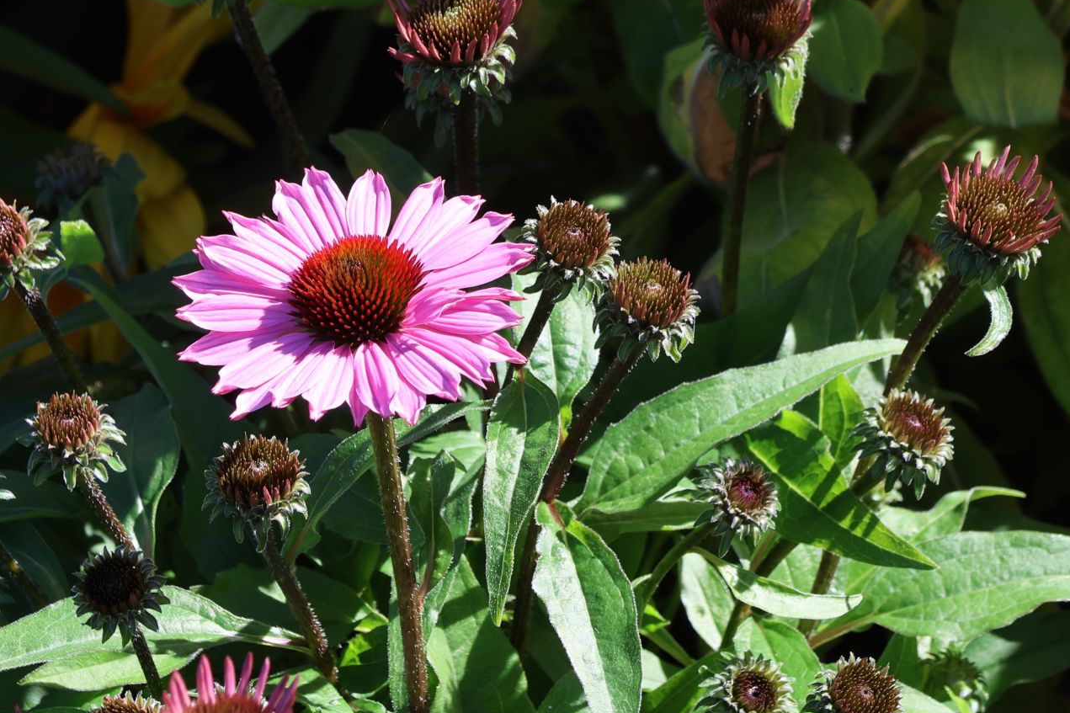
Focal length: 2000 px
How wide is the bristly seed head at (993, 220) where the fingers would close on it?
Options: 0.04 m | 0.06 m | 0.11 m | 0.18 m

0.04 m

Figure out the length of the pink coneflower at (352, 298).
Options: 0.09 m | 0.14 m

0.09 m

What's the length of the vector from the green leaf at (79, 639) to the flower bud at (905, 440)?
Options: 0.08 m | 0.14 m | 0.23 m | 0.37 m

0.23 m

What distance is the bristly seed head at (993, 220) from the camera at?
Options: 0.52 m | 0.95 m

0.52 m

